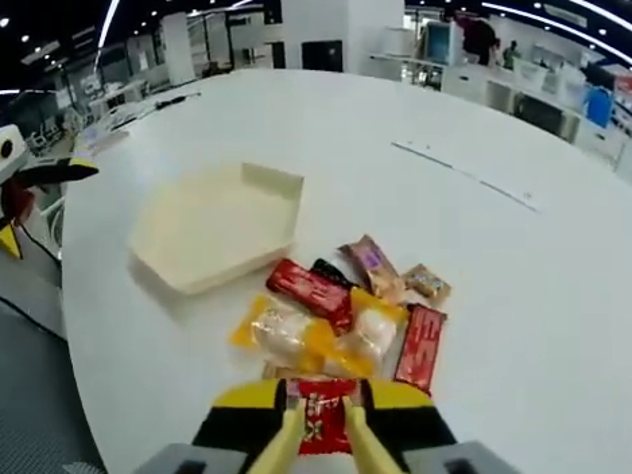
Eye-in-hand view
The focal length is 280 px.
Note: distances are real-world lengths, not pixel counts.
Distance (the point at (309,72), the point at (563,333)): 1440 mm.
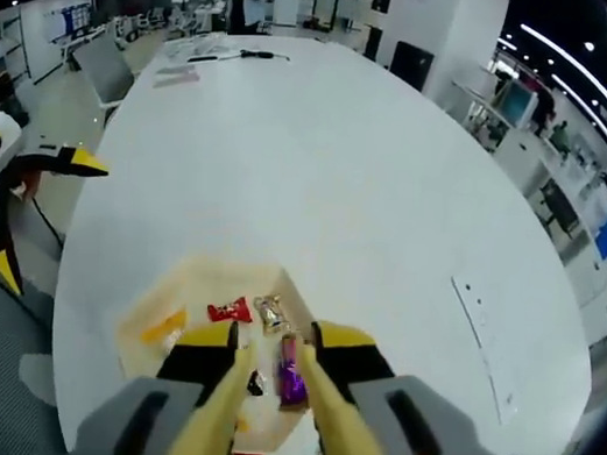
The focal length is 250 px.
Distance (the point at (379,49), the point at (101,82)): 3088 mm.
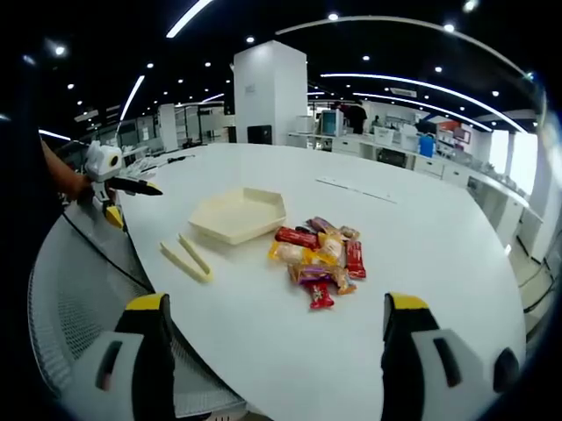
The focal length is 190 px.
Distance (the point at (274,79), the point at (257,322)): 3265 mm.
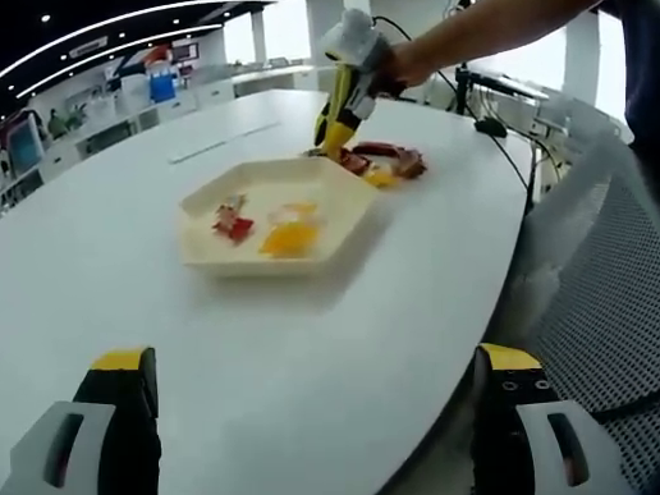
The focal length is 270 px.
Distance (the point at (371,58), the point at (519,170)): 353 mm.
